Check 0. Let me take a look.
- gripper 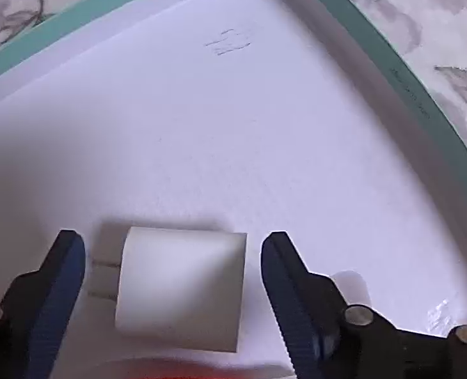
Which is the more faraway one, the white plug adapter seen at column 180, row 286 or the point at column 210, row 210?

point at column 210, row 210

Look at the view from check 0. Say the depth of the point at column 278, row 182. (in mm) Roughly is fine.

162

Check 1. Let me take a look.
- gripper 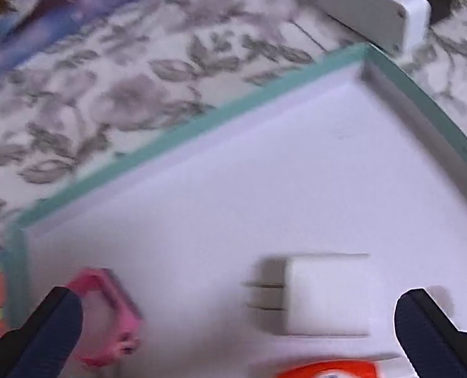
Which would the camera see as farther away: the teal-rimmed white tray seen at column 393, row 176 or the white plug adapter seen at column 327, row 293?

teal-rimmed white tray

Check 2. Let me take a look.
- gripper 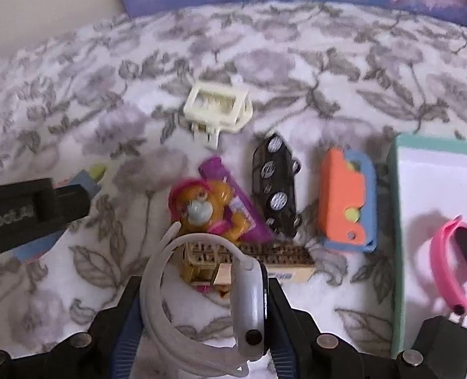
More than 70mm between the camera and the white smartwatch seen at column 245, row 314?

yes

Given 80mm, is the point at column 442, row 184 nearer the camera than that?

no

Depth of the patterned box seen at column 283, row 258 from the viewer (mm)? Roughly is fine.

169

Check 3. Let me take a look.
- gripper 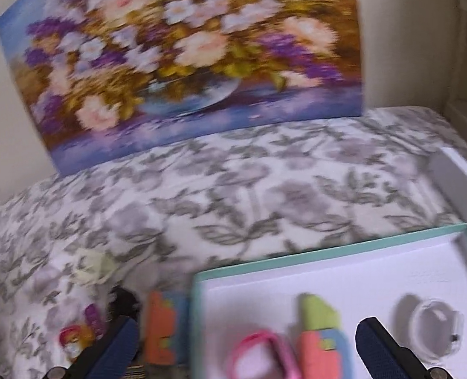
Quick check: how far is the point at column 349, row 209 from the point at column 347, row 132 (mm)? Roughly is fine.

156

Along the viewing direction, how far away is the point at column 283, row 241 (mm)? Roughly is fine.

260

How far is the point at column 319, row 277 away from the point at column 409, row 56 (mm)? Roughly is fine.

469

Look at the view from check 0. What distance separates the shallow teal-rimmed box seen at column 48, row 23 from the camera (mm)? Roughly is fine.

158

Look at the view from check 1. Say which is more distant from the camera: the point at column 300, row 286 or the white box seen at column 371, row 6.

white box seen at column 371, row 6

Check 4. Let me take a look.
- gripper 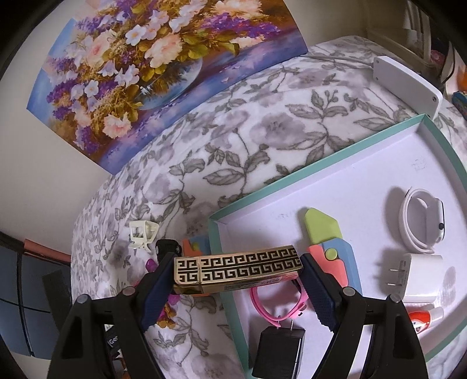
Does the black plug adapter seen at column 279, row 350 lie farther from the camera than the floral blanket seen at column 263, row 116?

no

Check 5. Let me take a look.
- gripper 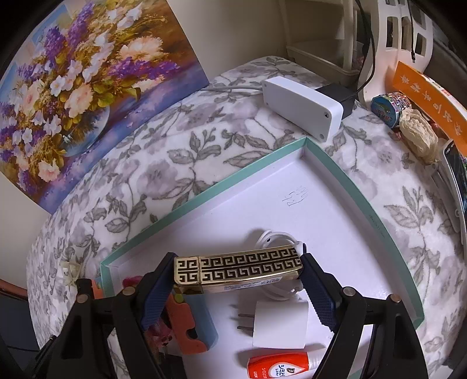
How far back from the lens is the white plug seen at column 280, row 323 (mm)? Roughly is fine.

112

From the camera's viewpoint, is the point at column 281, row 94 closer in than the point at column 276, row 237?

no

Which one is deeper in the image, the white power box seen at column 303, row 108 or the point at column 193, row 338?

white power box seen at column 303, row 108

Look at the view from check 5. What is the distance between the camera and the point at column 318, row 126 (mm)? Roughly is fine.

182

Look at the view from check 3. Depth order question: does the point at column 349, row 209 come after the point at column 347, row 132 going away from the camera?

no

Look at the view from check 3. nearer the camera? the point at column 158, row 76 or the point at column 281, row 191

point at column 281, row 191

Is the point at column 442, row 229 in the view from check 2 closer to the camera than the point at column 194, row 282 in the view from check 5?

no

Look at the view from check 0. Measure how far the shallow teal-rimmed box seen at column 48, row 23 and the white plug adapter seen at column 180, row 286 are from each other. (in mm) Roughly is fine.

134

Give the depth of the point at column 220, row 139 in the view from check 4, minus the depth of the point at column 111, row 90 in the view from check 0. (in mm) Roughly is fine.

74

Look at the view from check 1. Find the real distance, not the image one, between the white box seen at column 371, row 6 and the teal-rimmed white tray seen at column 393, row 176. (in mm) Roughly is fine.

143

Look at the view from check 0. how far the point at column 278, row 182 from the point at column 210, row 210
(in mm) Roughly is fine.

30

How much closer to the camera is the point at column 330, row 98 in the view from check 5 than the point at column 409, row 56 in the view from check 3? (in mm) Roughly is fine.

207

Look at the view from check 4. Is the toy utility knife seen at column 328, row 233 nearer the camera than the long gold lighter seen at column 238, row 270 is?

no

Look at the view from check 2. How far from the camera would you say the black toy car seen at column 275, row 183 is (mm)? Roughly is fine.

189

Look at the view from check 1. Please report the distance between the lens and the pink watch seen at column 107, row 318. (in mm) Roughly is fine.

222

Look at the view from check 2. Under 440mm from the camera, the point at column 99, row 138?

yes

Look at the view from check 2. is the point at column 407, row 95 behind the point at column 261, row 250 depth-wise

yes

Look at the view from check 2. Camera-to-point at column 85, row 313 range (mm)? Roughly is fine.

193

